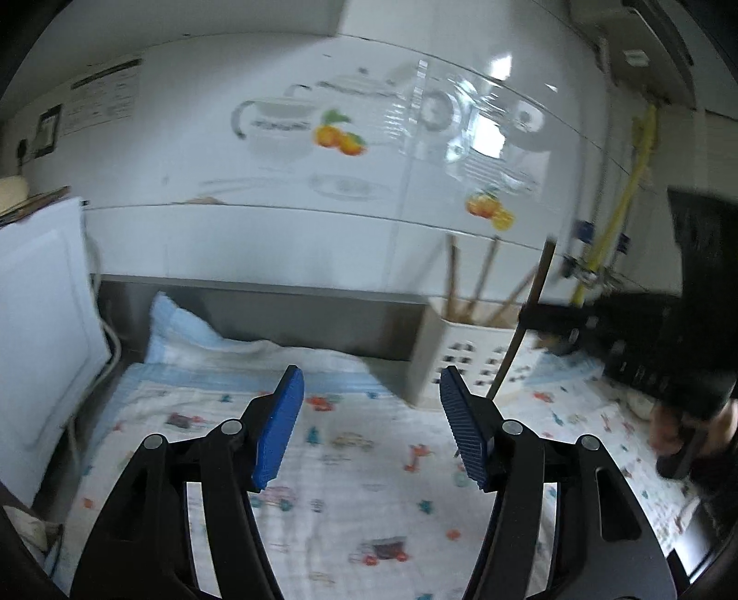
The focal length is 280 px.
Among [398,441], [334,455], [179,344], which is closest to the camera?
[334,455]

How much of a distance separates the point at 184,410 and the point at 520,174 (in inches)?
22.97

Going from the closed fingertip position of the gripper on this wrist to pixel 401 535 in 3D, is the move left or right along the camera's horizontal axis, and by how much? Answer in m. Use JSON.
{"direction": "right", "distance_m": 0.028}

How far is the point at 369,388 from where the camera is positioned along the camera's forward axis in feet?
1.268

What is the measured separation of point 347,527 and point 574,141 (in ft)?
2.174

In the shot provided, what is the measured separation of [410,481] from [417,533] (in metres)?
0.064

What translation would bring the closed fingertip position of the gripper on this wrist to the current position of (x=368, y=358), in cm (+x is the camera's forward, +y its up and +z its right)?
(28.8, -5.5, -0.5)

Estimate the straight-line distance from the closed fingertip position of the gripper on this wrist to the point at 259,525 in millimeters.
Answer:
204

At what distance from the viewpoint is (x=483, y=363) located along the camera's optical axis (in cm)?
33.4

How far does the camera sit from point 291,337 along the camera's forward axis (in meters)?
0.395

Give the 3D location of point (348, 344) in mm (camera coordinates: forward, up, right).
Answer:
(418, -67, -35)

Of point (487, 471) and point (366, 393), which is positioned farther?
point (366, 393)

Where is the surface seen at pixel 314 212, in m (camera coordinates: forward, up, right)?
(0.350, 0.111, -0.073)

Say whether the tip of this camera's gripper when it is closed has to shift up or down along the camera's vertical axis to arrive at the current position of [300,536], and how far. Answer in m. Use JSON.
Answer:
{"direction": "down", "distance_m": 0.177}

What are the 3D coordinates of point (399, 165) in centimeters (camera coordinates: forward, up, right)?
(34.5, 17.5, 3.6)

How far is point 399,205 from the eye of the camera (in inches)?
14.52

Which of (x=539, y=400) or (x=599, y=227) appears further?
(x=599, y=227)

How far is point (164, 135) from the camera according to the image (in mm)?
253

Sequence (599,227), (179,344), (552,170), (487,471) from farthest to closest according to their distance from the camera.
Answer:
(599,227)
(552,170)
(179,344)
(487,471)

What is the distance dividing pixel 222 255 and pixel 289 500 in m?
0.311

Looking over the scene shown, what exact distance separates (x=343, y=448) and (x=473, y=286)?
1.051ft

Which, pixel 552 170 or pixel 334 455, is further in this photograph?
pixel 552 170

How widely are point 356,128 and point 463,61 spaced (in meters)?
0.197

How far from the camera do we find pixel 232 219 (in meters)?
0.329

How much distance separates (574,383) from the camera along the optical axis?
455 millimetres

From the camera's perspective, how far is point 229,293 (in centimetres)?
35.4

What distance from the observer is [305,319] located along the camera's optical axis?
1.278 feet
